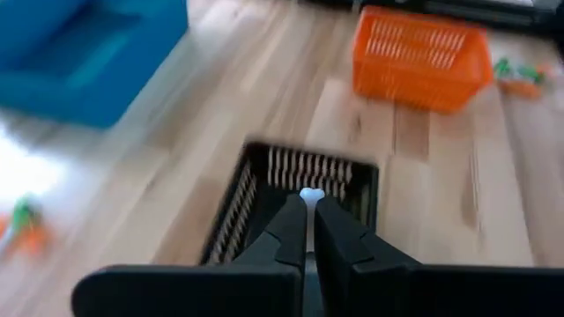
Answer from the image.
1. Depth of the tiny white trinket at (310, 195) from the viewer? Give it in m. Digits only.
0.103
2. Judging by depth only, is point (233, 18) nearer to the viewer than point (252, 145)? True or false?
False
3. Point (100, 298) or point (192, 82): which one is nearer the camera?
point (100, 298)
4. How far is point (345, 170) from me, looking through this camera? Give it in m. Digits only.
0.240
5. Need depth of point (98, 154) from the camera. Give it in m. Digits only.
0.299
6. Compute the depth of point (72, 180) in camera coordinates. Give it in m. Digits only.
0.280
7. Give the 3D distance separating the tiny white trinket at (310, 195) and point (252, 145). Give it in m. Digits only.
0.146
